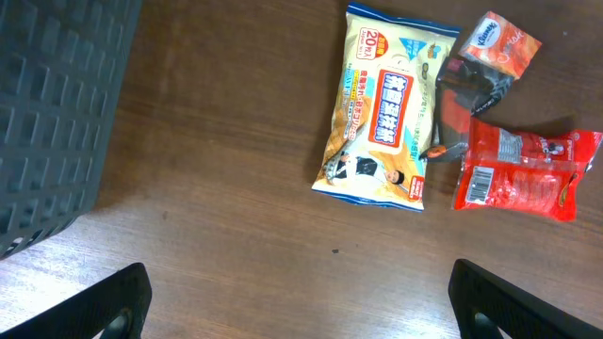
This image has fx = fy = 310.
> When shrinking the frame from the left edge only, which survives the crop longest, the yellow pack or the small orange packet at x=499, y=46?
The small orange packet
> Which piece, left or right, would the small orange packet at x=499, y=46 land in if the picture were sliced top to bottom at a point between the yellow pack and the small orange packet at x=499, y=46?
Right
> Which is nearer to bumping into the top border of the picture: the yellow pack or the small orange packet at x=499, y=46?
The small orange packet
